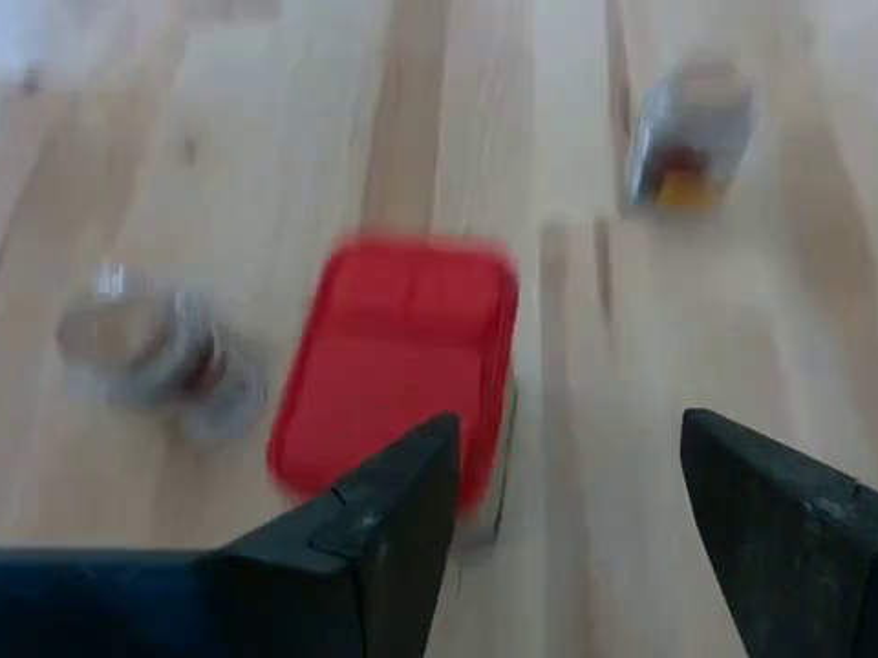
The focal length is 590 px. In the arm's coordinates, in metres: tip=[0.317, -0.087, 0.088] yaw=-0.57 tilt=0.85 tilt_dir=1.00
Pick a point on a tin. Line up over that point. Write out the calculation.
Tin: pixel (399, 366)
Spot straight below the gripper: (544, 534)
Error right in the image ≈ -0.035 m
Error up in the image ≈ 0.021 m
Image right, in the arm's axes = (cos(yaw), sin(yaw)) = (cos(-0.57), sin(-0.57)) = (0.842, -0.540)
Image up, in the arm's axes = (-sin(yaw), cos(yaw)) = (0.540, 0.842)
Move = error right × image right + error up × image up = -0.035 × (0.842, -0.540) + 0.021 × (0.540, 0.842) = (-0.018, 0.037) m
Goal = tip + move = (0.317, -0.087) + (-0.018, 0.037) = (0.299, -0.050) m
Distance to move = √((-0.018)² + 0.037²) = 0.041 m
Lined up already (within 0.02 m)? 0.041 ≥ 0.02, so no
